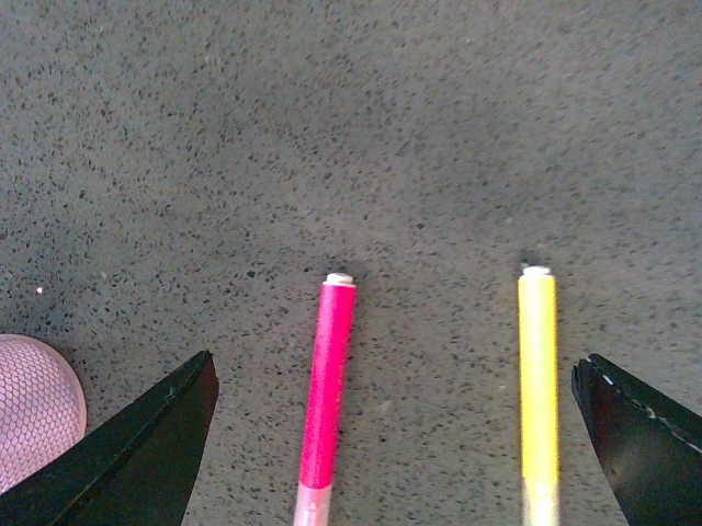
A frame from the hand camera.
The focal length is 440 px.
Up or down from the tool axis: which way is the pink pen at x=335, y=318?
down
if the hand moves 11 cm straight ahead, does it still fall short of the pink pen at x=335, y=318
no
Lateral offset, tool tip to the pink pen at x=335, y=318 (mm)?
left 16 mm
